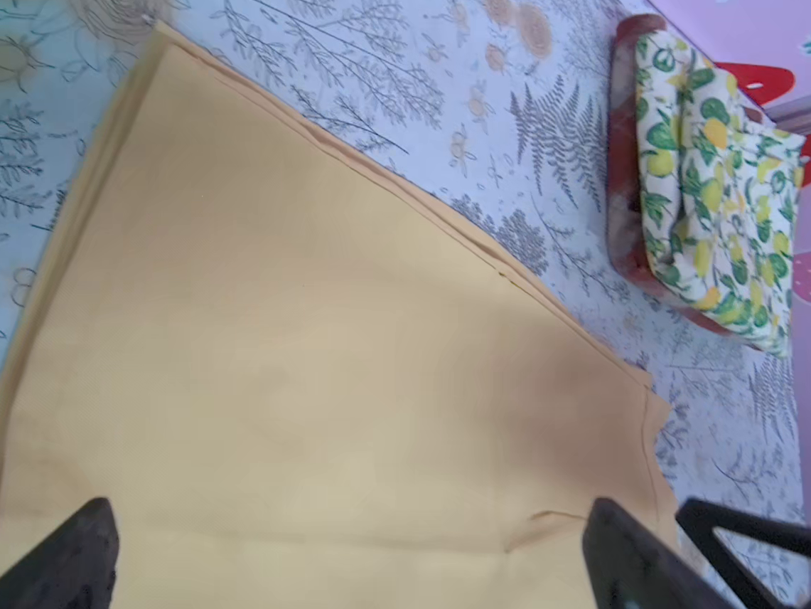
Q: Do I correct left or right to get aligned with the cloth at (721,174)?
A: It's right for the cloth at (721,174).
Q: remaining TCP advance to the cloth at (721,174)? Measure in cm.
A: About 26.1 cm, forward only.
